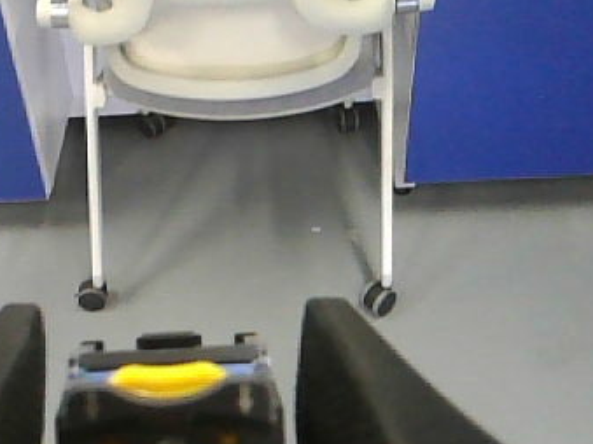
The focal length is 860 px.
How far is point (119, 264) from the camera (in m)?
1.644
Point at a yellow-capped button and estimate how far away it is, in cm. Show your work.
Location: (181, 383)
Opposite edges: (111, 383), (226, 377)
Size in the image = √((226 − 111)² + (383 − 377)²) = 115 px
Real size ≈ 1.4 cm
Distance from the camera = focal length × real size ÷ size in the image = 860 × 1.4 ÷ 115 = 10.5 cm
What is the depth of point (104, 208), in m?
1.787
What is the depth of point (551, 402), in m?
1.298
